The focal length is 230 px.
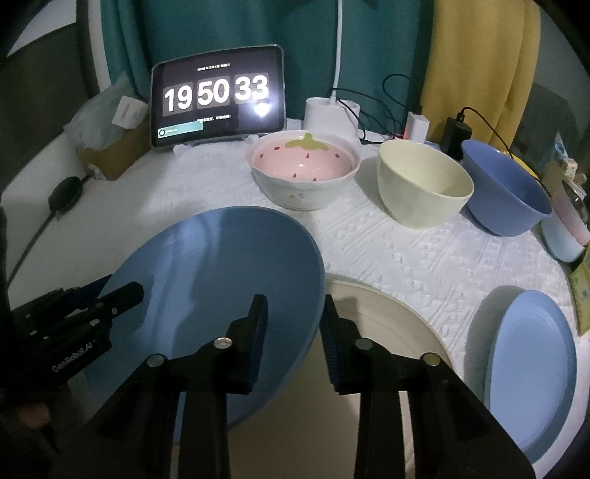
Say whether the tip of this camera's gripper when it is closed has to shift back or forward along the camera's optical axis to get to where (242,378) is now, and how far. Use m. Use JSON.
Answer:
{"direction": "back", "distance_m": 0.066}

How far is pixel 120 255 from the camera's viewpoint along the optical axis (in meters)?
0.201

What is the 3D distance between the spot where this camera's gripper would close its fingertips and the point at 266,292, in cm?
3.3

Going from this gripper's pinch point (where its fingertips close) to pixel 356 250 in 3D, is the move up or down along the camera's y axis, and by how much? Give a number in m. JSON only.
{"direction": "up", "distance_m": 0.028}

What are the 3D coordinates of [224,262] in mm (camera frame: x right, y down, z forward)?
(-56, 18, 183)

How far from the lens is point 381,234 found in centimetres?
22.4

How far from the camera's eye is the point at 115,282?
0.159 m

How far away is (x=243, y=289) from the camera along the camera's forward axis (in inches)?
6.57

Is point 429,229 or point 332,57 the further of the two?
point 332,57

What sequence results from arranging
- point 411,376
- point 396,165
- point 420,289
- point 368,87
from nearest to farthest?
point 411,376 < point 420,289 < point 396,165 < point 368,87

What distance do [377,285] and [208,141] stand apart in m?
0.348

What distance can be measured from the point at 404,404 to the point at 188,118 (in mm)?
465

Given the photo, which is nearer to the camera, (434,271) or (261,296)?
(261,296)

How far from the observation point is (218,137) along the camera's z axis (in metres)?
0.342

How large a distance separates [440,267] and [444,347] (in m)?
0.099

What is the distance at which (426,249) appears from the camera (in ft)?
0.690

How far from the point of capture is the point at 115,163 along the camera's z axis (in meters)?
0.285

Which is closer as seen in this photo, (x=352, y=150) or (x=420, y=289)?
(x=420, y=289)

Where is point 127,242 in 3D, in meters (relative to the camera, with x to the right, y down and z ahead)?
(-0.191, 0.002, 0.213)

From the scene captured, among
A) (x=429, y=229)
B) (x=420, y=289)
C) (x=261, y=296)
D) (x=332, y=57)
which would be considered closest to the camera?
(x=261, y=296)

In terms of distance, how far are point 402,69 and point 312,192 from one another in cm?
33.7

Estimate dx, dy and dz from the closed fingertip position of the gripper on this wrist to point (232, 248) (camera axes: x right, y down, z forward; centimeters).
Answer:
(-5.0, -3.0, 5.5)

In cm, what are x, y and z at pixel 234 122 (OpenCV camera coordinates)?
(-9.7, -19.8, 33.6)

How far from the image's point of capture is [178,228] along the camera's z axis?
0.194 meters

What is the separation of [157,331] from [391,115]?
477mm

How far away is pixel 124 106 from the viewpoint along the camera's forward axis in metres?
0.240

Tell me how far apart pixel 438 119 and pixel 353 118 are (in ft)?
0.549
